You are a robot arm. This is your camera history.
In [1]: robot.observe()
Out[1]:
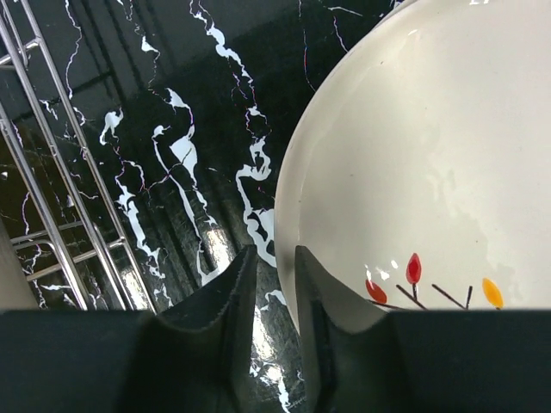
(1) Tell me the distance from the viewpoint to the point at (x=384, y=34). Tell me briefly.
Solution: Approximately 14.1 centimetres.
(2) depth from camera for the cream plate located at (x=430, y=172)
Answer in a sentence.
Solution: It's roughly 15.9 centimetres from the lens.
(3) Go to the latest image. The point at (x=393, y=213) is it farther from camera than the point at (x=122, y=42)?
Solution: No.
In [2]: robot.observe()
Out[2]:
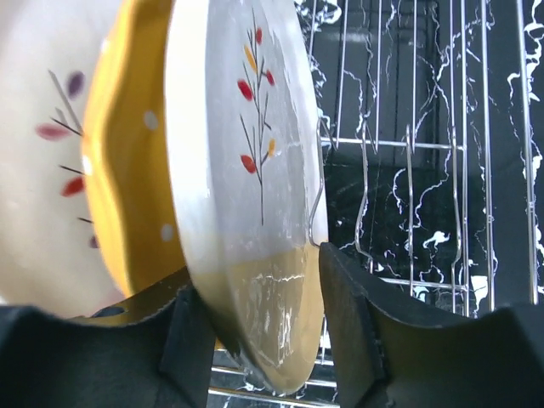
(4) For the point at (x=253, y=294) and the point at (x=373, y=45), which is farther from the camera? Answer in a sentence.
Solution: It's the point at (x=373, y=45).
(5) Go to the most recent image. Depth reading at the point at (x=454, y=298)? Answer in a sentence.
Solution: The depth is 26.1 centimetres.
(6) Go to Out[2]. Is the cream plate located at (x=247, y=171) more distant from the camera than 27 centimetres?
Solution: No.
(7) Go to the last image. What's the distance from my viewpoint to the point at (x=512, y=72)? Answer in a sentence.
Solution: The depth is 30.0 centimetres.
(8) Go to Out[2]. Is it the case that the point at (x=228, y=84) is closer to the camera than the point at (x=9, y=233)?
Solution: Yes.
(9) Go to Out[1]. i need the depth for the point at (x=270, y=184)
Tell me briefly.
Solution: About 18.6 centimetres.
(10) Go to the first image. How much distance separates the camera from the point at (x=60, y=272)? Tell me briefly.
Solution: About 21.3 centimetres.
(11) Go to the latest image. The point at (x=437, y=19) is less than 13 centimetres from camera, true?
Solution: No.
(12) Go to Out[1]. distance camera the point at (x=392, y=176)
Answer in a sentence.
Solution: That's 15.9 centimetres.
